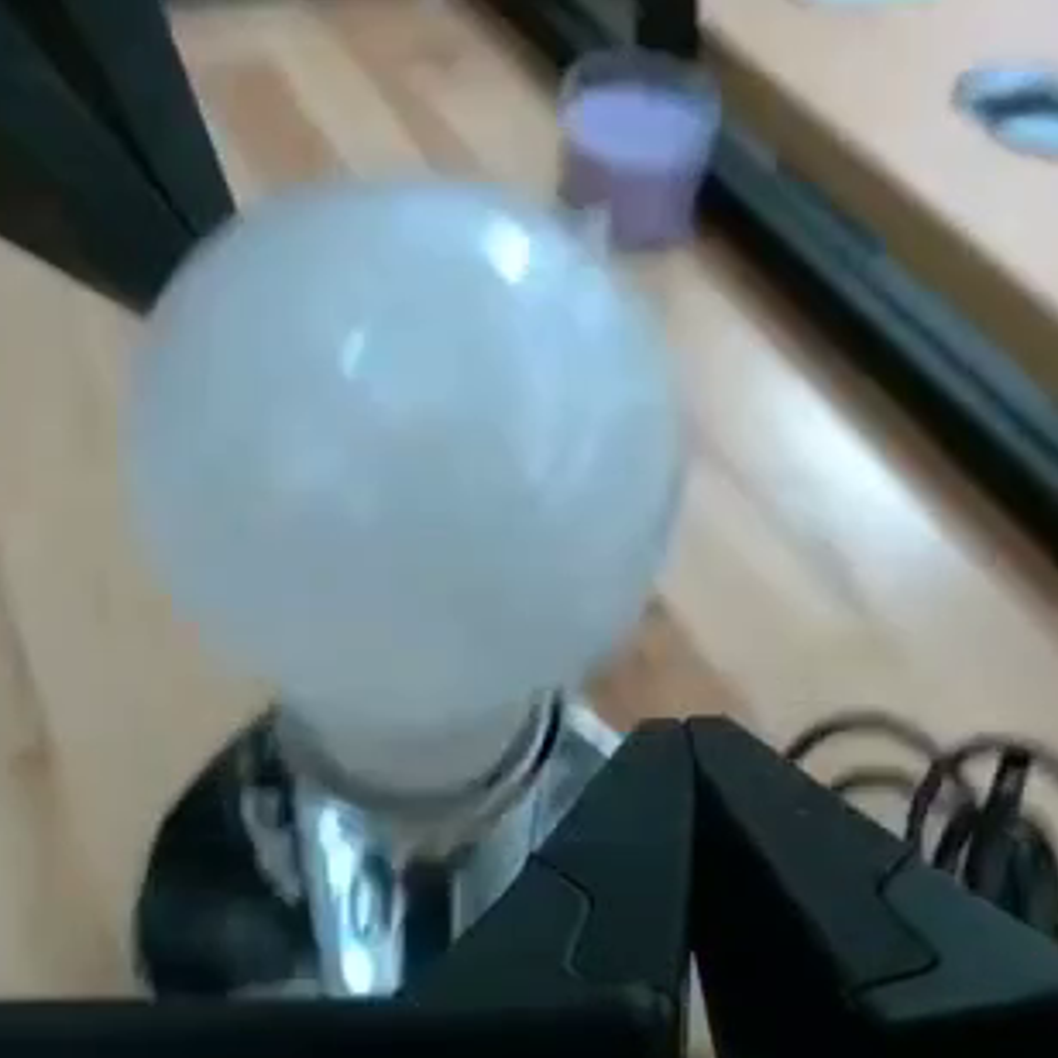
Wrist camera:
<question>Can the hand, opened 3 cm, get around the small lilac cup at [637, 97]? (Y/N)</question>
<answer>N</answer>
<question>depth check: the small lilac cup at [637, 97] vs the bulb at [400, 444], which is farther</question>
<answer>the small lilac cup</answer>
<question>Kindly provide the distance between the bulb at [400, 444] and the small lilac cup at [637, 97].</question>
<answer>29.5 cm</answer>
